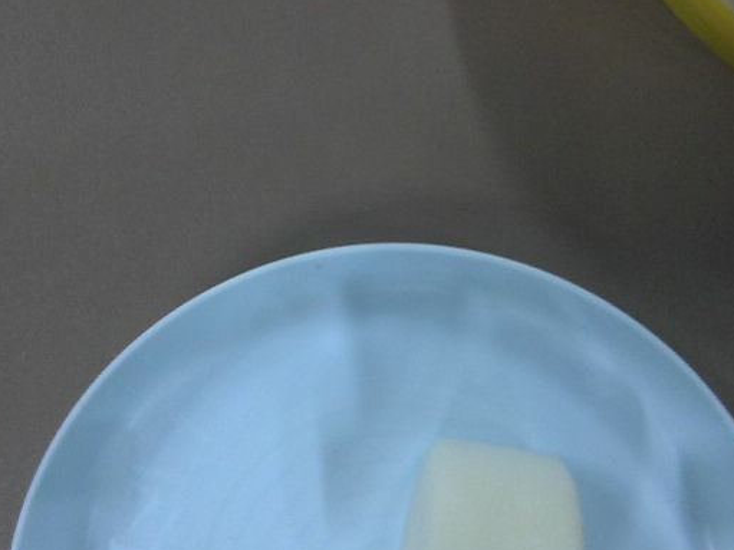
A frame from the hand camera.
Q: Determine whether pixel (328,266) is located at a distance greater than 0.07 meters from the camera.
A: yes
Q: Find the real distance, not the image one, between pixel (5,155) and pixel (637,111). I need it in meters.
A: roughly 0.164 meters
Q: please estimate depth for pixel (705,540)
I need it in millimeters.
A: It's about 159 millimeters away.
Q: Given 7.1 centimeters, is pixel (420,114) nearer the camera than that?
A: no
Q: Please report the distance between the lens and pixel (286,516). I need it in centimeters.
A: Somewhere near 16.9 centimeters.
